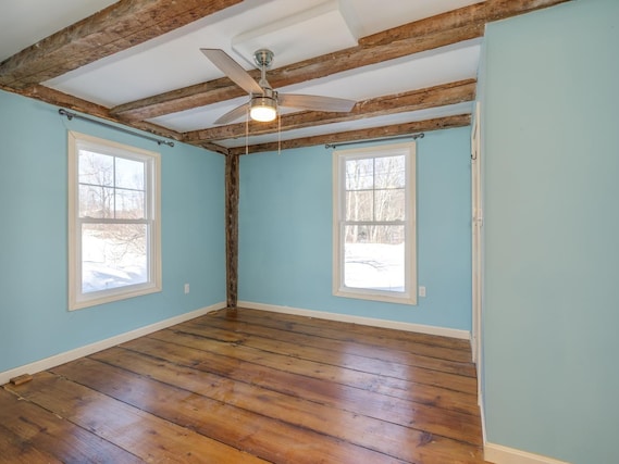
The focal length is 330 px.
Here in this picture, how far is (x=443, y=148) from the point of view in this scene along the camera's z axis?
12.4 feet

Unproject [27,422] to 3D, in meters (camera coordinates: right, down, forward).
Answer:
(-1.83, 1.23, 2.04)

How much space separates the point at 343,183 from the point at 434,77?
1.84 metres

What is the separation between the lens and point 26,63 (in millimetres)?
2103

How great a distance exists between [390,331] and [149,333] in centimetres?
281

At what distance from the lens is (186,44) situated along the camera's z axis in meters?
2.09

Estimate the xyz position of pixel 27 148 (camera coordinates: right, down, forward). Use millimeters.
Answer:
(-2373, -705, 2642)

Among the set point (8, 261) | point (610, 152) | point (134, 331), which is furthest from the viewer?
point (134, 331)

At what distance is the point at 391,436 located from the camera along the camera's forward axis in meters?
2.01

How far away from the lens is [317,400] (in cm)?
240

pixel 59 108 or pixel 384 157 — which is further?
pixel 384 157

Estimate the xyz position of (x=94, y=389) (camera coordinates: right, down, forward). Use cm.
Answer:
(-168, 122, 246)

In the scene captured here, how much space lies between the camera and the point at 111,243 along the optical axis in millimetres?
3391

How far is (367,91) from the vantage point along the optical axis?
2.97 metres

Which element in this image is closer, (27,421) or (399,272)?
(27,421)

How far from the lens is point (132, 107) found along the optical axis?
10.1 feet

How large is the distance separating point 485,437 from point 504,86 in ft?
6.31

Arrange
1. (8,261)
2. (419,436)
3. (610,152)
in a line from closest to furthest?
(610,152) < (419,436) < (8,261)

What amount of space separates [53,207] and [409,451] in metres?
3.35

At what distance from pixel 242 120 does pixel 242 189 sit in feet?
4.75

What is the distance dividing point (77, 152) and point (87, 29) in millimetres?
1618

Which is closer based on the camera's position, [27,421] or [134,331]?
[27,421]

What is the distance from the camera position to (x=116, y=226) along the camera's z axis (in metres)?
3.44
